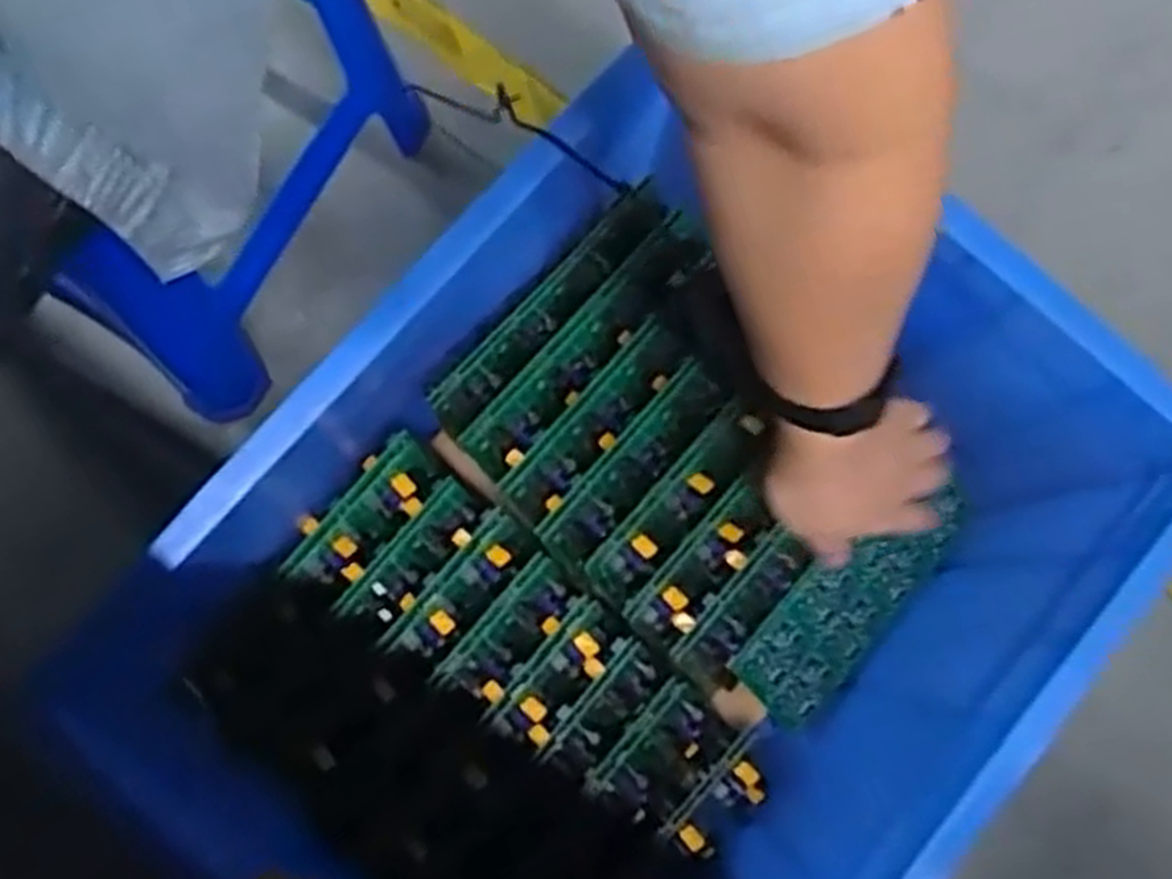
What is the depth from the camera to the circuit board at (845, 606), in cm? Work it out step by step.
Edges: (953, 485), (764, 707)
Actual size parallel to the image plane ≈ 21.0 cm
Size in the image = √((953 − 764)² + (707 − 485)²) = 292 px
Focal length ≈ 1030 px
Distance = focal length × actual size / size in the image = 1030 × 21.0 / 292 = 74.1 cm
